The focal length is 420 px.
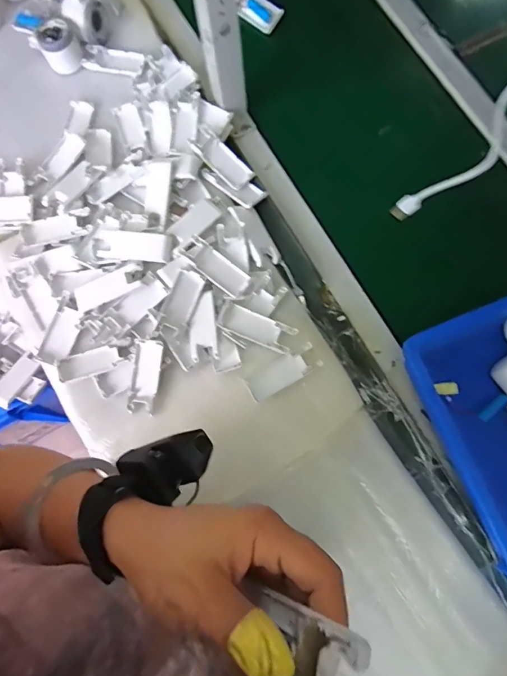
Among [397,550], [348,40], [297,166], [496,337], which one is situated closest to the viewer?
[397,550]

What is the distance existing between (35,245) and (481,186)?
2.488 feet

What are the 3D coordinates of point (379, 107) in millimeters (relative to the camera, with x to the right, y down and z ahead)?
(221, -401, 771)

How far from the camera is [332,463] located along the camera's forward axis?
1.805ft

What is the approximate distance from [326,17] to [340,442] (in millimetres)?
689

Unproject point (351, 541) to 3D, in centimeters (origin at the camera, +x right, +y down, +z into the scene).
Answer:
(12.6, 26.1, 52.0)

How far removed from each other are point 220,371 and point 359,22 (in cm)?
61.5

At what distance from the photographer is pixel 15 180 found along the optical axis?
0.665 m

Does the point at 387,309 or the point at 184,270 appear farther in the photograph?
the point at 387,309

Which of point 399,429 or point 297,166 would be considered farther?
point 297,166

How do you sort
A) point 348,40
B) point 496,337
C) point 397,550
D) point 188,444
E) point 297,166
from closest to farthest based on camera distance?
point 188,444 < point 397,550 < point 496,337 < point 348,40 < point 297,166

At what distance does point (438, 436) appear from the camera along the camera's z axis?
1.812ft

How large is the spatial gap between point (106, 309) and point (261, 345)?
219 millimetres

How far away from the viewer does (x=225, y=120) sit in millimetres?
672

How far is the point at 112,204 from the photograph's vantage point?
651 millimetres

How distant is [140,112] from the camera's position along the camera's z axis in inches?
27.64

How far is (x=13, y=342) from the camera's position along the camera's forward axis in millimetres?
666

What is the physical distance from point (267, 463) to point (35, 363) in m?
0.391

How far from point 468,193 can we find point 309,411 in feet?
1.759

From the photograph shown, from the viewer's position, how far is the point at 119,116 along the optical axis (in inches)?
28.03

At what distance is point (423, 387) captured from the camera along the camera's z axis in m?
0.562

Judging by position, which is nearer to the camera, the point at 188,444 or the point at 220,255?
the point at 188,444

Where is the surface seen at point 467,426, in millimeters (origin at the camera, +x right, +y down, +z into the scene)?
(286, 118, 551)
